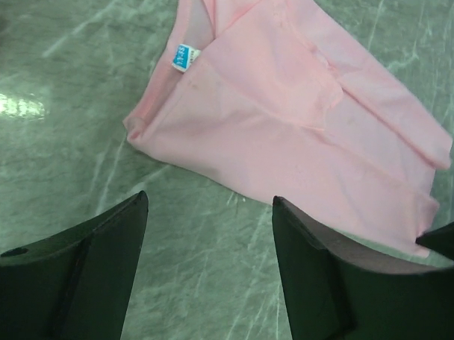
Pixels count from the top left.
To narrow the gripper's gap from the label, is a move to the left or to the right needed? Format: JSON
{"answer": "left"}
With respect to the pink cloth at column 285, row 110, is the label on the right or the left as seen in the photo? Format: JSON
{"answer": "left"}
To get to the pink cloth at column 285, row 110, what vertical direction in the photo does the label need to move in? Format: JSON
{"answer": "down"}
